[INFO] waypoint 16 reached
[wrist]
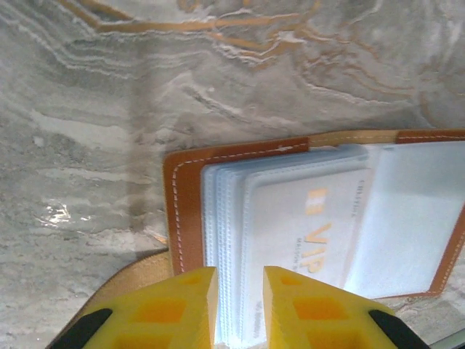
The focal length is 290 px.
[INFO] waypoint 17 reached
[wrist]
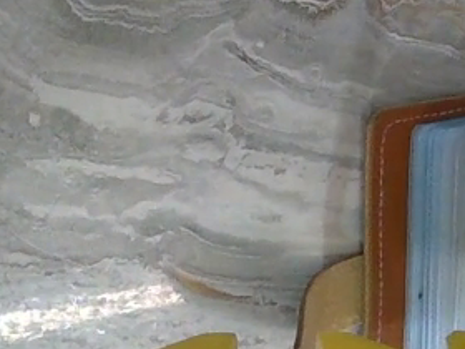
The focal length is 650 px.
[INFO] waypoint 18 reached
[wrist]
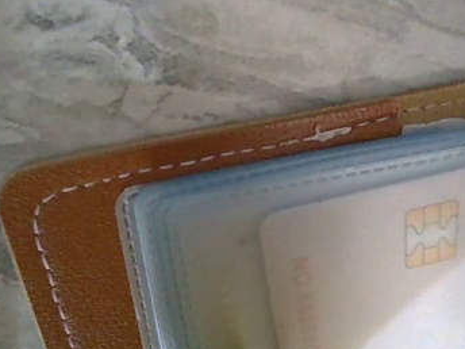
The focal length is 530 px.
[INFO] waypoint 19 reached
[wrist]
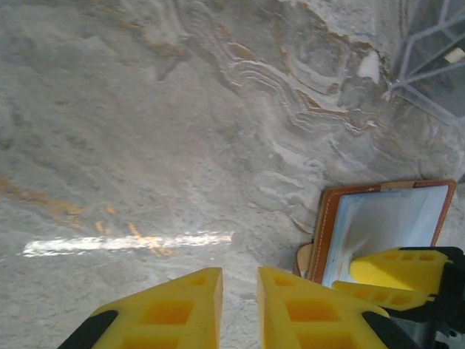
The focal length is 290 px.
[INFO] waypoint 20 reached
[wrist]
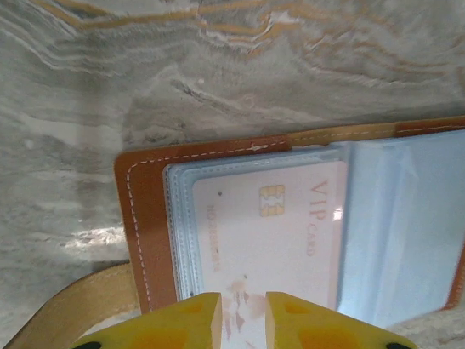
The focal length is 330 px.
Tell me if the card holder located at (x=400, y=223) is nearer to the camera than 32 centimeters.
Yes

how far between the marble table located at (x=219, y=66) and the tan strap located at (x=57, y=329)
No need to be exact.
About 10 centimeters

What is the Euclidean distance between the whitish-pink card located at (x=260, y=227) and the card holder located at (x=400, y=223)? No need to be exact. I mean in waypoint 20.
About 6 centimeters

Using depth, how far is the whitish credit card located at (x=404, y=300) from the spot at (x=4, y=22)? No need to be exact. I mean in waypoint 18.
About 7 centimeters

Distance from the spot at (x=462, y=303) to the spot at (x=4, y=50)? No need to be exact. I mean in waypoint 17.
About 14 centimeters

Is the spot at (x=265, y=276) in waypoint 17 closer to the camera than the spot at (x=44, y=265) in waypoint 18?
No

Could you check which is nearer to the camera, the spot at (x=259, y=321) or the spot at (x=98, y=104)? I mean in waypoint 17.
The spot at (x=98, y=104)

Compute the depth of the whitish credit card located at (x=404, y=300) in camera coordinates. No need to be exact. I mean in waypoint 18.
About 9 centimeters

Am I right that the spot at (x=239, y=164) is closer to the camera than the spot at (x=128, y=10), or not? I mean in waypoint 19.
No

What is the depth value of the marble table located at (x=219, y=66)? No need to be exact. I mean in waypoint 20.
About 10 centimeters

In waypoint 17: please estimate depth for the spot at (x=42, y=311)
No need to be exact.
About 15 centimeters

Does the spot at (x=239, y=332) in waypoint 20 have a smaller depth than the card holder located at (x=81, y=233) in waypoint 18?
No

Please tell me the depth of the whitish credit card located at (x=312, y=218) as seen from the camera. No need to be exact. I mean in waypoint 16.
About 11 centimeters

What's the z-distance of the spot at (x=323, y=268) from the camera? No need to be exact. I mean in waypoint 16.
About 13 centimeters

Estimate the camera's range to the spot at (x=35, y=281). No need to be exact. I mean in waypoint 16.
About 10 centimeters

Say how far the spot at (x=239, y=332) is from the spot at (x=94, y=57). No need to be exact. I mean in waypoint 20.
About 11 centimeters

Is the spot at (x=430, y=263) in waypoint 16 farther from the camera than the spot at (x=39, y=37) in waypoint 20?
Yes

